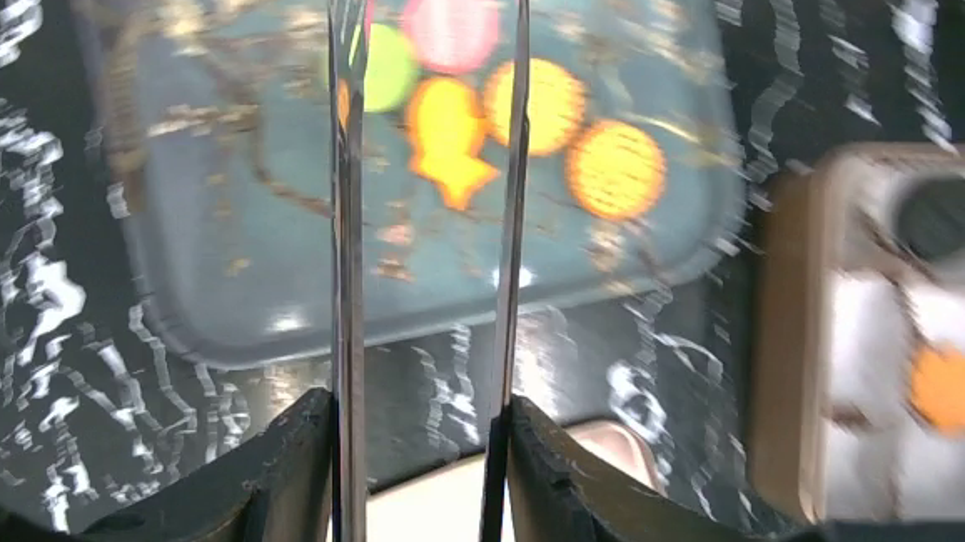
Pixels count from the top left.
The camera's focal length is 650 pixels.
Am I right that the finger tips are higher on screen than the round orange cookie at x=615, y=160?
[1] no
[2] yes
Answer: [1] no
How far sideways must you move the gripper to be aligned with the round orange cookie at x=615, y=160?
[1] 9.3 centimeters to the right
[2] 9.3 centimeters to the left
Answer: [1] 9.3 centimeters to the right
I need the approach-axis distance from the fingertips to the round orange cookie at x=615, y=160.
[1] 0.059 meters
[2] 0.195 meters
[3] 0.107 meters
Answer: [2] 0.195 meters
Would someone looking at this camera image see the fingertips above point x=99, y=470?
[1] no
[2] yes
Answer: [2] yes
